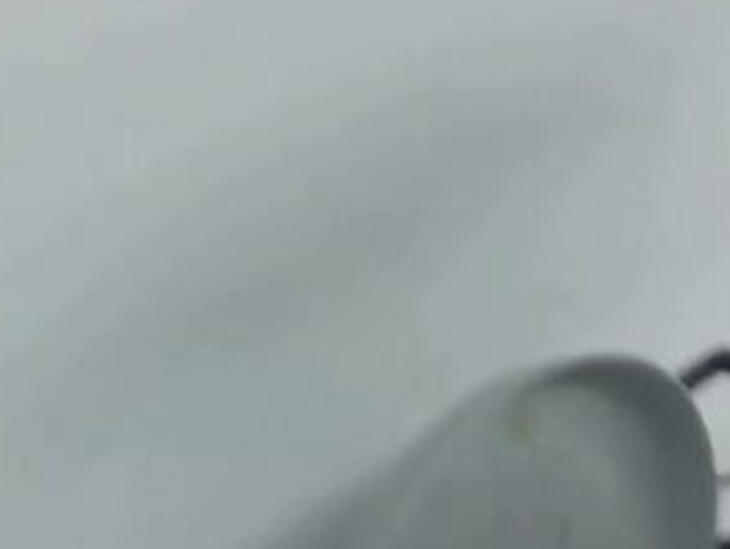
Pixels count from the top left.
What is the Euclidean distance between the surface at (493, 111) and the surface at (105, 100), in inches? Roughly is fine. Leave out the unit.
7
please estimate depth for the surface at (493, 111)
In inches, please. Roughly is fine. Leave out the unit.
23
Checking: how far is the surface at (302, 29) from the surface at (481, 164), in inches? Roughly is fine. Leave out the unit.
4
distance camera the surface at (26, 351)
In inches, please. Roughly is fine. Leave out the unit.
18
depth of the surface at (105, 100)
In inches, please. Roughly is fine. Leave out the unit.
18
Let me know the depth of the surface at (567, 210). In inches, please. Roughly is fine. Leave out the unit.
25
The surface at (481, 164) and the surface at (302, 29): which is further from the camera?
surface at (481, 164)
